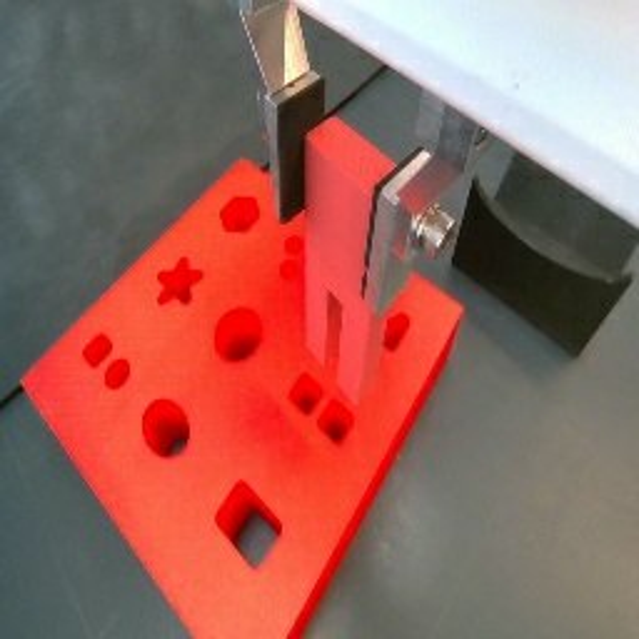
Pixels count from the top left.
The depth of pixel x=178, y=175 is 39 cm.
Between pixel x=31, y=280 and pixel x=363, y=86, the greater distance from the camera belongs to pixel x=363, y=86.
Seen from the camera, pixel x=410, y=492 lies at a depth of 28 cm.
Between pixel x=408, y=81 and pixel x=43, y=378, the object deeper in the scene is pixel x=408, y=81.
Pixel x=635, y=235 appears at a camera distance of 33 cm.
